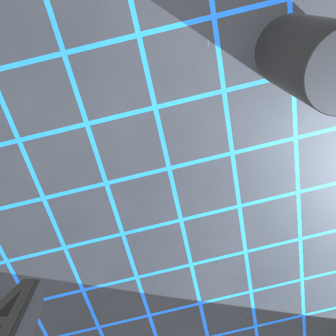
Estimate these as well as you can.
1. The cylinder: lateral and vertical shift needed to align the TCP? In mm, please. Count right and up as positive.
+53, +63
2. Tell me how much farther the gripper must advance to line up with the cylinder. In mm, please.
53
